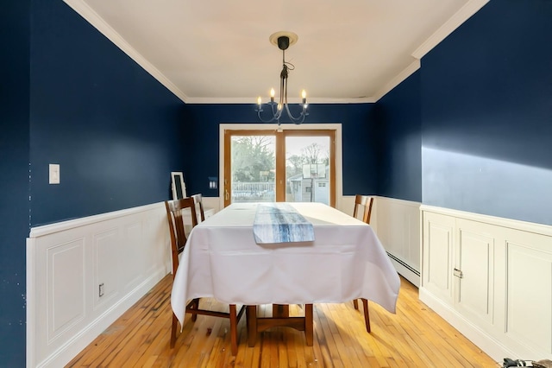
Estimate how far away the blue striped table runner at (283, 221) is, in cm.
166.5
